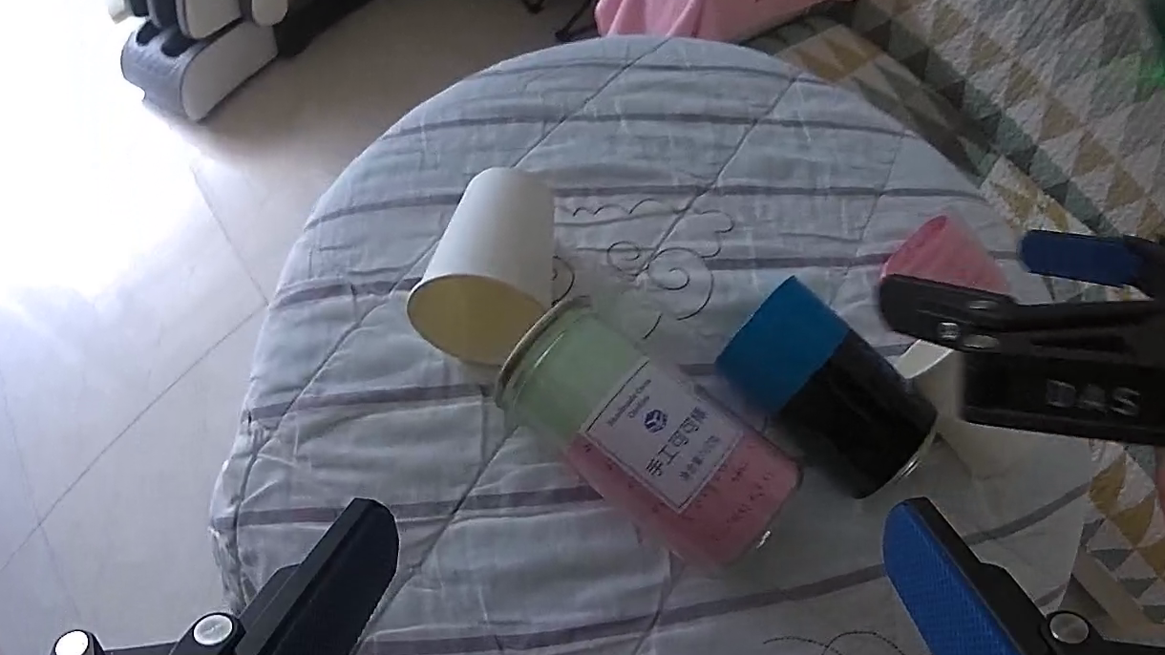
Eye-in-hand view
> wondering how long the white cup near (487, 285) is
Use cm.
Around 11 cm, longest side.
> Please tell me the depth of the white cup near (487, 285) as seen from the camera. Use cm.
26 cm, roughly.
